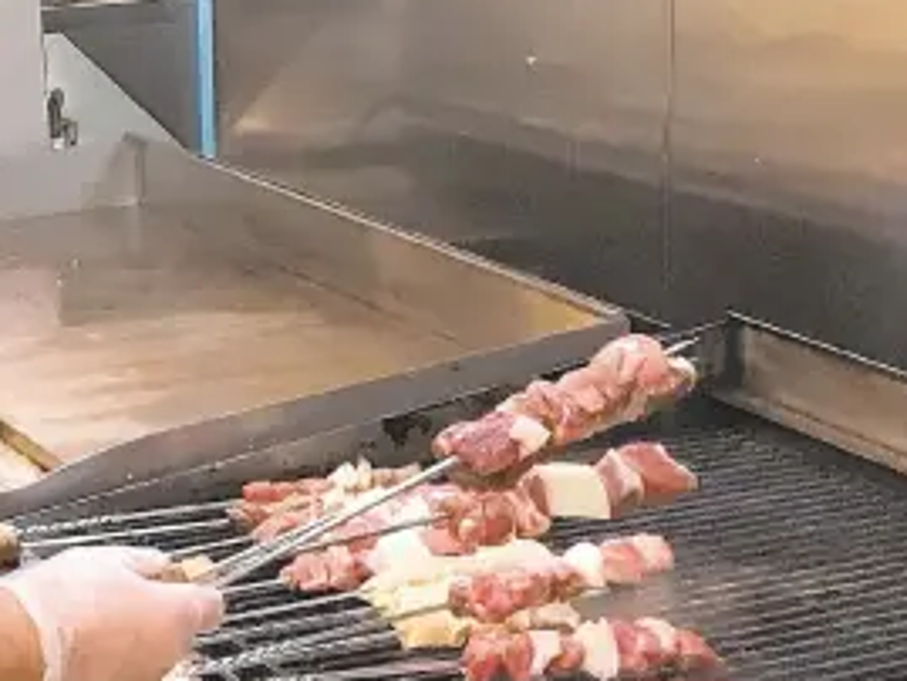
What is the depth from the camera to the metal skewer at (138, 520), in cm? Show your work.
Edge pixels: (16, 531), (232, 509)
Actual size across the line of sight ≈ 22.9 cm
Size in the image = √((232 − 16)² + (531 − 509)²) = 217 px
Focal length ≈ 2140 px
Depth = focal length × actual size ÷ size in the image = 2140 × 22.9 ÷ 217 = 225.8 cm
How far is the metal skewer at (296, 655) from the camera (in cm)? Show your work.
Edge pixels: (193, 669), (391, 636)
Actual size across the line of sight ≈ 18.8 cm
Size in the image = √((391 − 193)² + (669 − 636)²) = 201 px
Depth = focal length × actual size ÷ size in the image = 2140 × 18.8 ÷ 201 = 200.2 cm
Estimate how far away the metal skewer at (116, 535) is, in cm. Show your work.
Edge pixels: (33, 551), (235, 529)
Actual size across the line of sight ≈ 21.3 cm
Size in the image = √((235 − 33)² + (551 − 529)²) = 203 px
Depth = focal length × actual size ÷ size in the image = 2140 × 21.3 ÷ 203 = 224.5 cm
